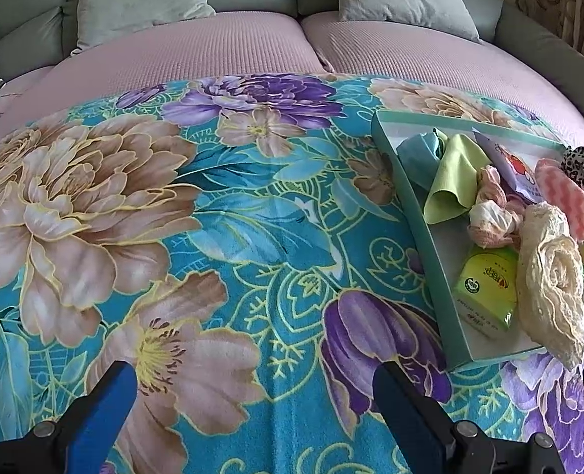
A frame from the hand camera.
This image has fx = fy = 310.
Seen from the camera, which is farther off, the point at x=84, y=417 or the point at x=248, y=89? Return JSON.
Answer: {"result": "point at x=248, y=89"}
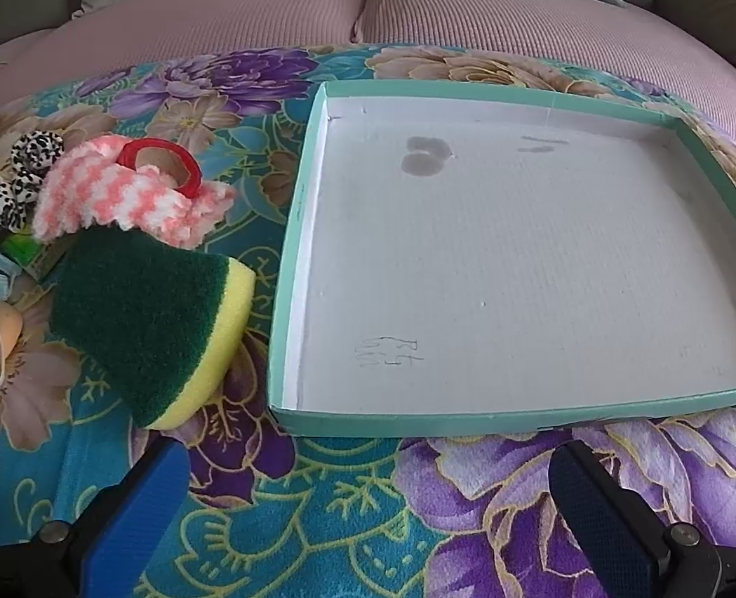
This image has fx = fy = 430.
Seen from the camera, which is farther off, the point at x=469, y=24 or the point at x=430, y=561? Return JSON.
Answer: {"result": "point at x=469, y=24"}
